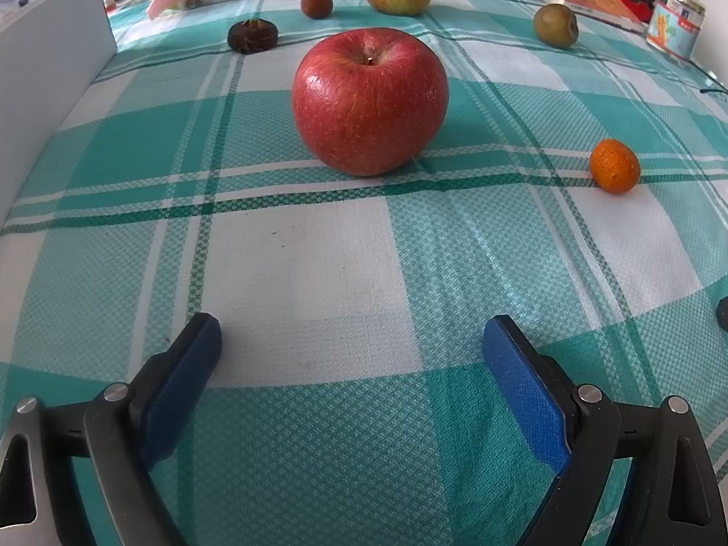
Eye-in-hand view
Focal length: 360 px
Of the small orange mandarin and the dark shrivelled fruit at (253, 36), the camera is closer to the small orange mandarin.
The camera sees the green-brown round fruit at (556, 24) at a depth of 26 cm.
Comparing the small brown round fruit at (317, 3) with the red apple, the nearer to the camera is the red apple.
